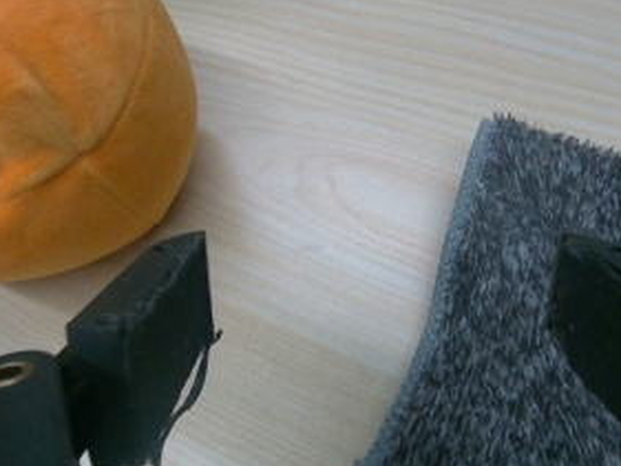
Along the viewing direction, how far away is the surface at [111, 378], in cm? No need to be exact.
It's about 7 cm away.
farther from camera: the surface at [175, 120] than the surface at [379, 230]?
no
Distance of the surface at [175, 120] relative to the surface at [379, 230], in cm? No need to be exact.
Around 8 cm.
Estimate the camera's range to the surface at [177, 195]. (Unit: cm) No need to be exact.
The camera is 21 cm from the surface at [177, 195].
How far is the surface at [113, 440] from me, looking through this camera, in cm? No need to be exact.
Estimated at 7 cm.
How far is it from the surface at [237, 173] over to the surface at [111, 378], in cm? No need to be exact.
It comes to 15 cm.
